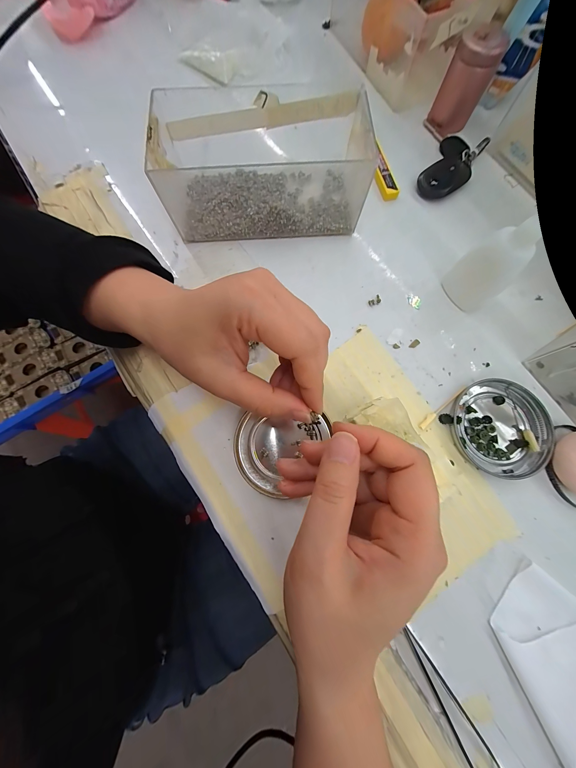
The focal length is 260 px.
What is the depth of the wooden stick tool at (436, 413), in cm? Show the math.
Edges: (463, 388), (421, 430)
Physical span across the line of sight ≈ 5.1 cm
Apparent span = √((463 - 421)² + (430 - 388)²) = 59 px
Depth = focal length · physical span / apparent span = 260 · 5.1 / 59 = 22.5 cm
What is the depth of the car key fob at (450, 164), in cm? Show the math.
Edges: (418, 195), (489, 137)
Physical span across the line of sight ≈ 10.0 cm
Apparent span = √((489 - 418)² + (195 - 137)²) = 92 px
Depth = focal length · physical span / apparent span = 260 · 10.0 / 92 = 28.3 cm
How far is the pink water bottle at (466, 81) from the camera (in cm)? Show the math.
Edges: (495, 22), (437, 138)
Physical span across the line of sight ≈ 13.5 cm
Apparent span = √((495 - 437)² + (138 - 22)²) = 130 px
Depth = focal length · physical span / apparent span = 260 · 13.5 / 130 = 27.0 cm
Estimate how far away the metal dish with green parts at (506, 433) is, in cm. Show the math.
Edges: (450, 430), (554, 430)
Physical span across the line of sight ≈ 8.6 cm
Apparent span = 554 - 450 = 104 px
Depth = focal length · physical span / apparent span = 260 · 8.6 / 104 = 21.5 cm
